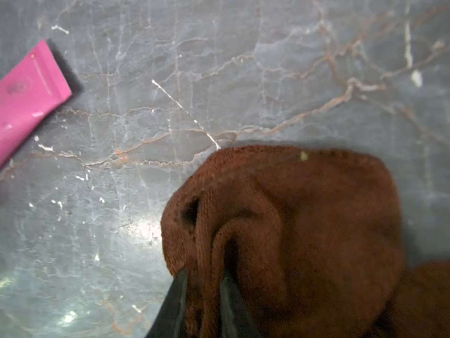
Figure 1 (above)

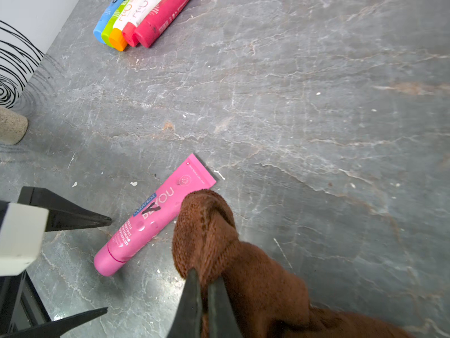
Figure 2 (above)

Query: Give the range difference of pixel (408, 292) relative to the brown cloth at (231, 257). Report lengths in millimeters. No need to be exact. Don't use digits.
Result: Fifty-nine millimetres
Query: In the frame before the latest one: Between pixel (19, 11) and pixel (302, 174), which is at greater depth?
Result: Pixel (19, 11)
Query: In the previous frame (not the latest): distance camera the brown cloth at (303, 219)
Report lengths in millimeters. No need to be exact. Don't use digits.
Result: Eighty-eight millimetres
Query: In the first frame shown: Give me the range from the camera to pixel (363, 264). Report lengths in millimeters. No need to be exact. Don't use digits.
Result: Eighty-two millimetres
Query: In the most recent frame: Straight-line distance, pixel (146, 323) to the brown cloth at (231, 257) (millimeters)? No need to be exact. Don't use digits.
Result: One hundred sixty-seven millimetres
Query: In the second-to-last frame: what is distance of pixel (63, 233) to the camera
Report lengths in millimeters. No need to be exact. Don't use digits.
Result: One hundred eighteen millimetres
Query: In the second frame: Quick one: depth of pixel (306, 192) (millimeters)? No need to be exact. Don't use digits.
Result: One hundred seventy-seven millimetres
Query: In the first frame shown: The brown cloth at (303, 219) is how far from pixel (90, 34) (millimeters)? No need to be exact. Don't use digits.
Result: One hundred fifty-seven millimetres
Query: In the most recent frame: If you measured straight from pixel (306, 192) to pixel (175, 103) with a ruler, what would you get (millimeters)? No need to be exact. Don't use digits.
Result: One hundred eighty-nine millimetres
